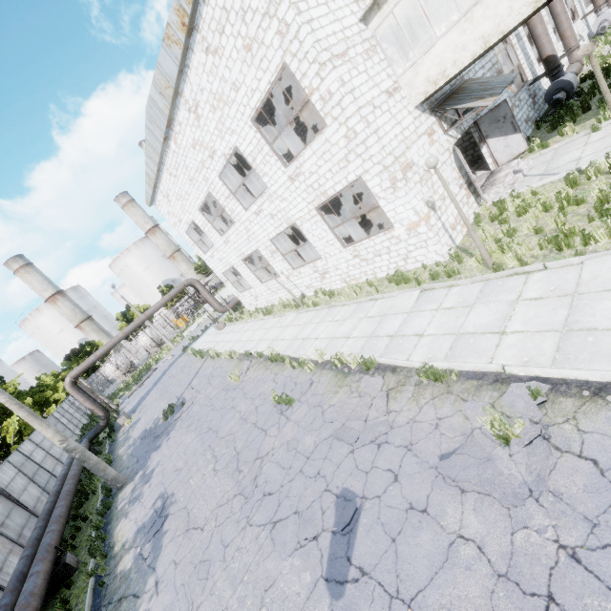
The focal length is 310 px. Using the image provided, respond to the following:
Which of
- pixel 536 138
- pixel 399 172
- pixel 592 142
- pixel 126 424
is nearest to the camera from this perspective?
pixel 399 172

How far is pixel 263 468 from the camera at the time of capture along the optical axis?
798cm

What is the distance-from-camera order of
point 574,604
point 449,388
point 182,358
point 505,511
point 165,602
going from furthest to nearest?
1. point 182,358
2. point 165,602
3. point 449,388
4. point 505,511
5. point 574,604

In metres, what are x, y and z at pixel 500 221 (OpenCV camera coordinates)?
(6.18, -2.67, 9.67)

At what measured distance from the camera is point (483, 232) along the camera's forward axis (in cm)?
938

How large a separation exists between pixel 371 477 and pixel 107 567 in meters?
9.05

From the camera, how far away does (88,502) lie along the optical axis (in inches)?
578

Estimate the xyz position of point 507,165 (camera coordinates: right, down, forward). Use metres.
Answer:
(8.20, -5.68, 12.41)

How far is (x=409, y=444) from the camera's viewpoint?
5695 mm

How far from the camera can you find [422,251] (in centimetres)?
1072

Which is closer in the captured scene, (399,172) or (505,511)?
(505,511)

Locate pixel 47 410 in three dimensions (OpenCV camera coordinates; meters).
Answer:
(-33.20, 13.44, 39.28)

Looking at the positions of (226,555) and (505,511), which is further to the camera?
(226,555)

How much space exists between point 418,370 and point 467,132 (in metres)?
14.8

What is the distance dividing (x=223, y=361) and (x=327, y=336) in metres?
9.43

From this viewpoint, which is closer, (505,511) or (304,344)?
(505,511)

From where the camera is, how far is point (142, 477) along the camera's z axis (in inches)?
501

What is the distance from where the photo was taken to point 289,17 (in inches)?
321

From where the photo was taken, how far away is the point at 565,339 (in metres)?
5.30

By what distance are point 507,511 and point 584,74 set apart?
21757 millimetres

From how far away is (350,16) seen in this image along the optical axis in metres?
9.11

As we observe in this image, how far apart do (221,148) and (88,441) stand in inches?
845

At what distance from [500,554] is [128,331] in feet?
84.7
